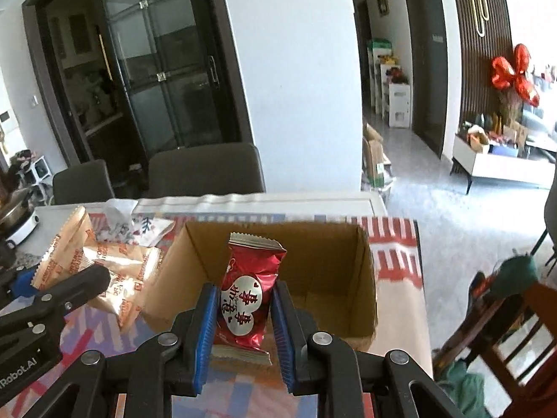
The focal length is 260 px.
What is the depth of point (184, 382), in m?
0.062
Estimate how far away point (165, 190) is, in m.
0.775
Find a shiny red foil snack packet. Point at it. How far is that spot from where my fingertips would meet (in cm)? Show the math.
Where the fingertips would meet: pixel (245, 291), depth ≈ 12.9 cm
Shiny red foil snack packet: pixel (246, 300), depth ≈ 11.0 cm
Forward = object depth - fingertip depth = 11.0 - 12.9 = -1.9 cm
Right of the fingertips ≈ 0.0 cm
Down from the fingertips ≈ -0.1 cm
Distance = sqrt(forward^2 + right^2 + down^2) = sqrt((-1.9)^2 + 0.0^2 + (-0.1)^2) = 1.9 cm
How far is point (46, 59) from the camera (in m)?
1.292
